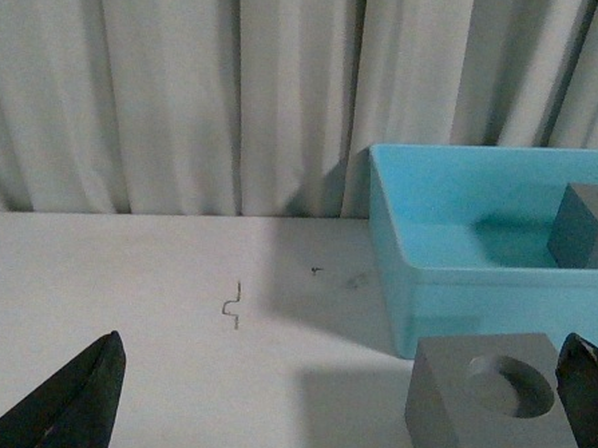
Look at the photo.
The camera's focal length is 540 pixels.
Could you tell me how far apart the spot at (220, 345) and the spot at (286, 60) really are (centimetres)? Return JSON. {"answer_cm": 28.4}
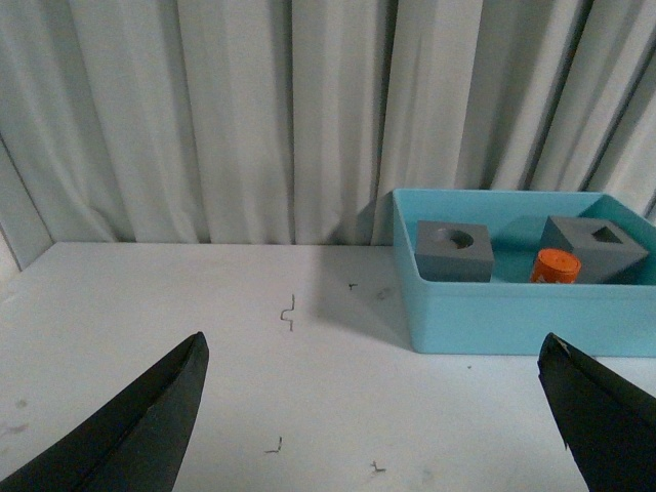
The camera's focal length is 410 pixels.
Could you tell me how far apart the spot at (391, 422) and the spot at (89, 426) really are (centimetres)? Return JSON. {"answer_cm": 35.9}
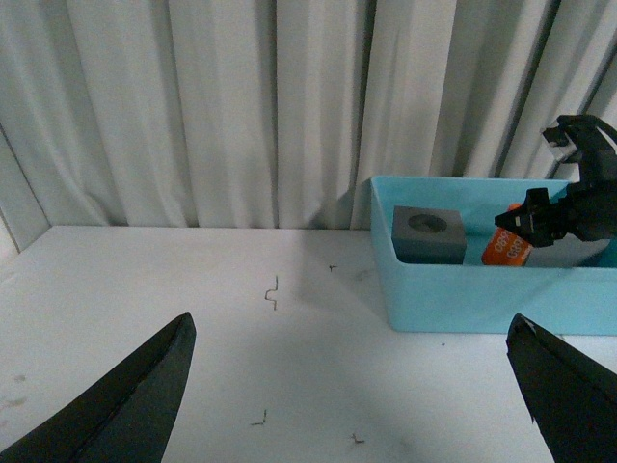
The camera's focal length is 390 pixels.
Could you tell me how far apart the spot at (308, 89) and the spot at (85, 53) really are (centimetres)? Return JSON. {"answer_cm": 28.7}
